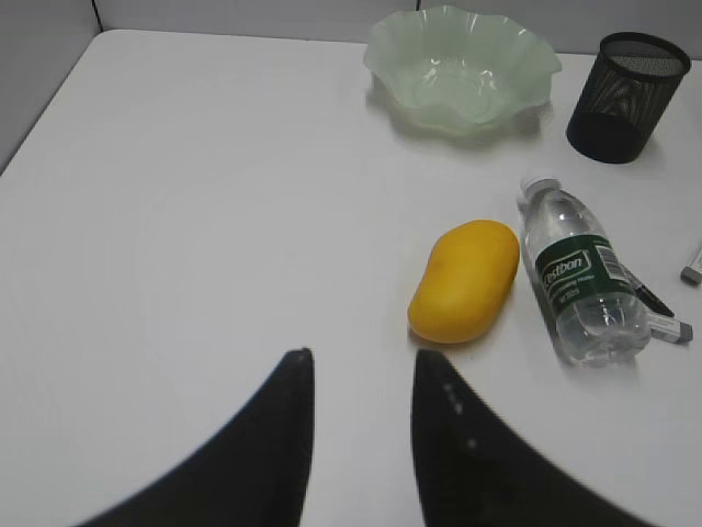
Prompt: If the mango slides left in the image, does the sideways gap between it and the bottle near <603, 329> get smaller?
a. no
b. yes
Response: a.

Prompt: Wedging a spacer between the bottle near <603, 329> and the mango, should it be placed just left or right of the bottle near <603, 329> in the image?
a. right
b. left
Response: b.

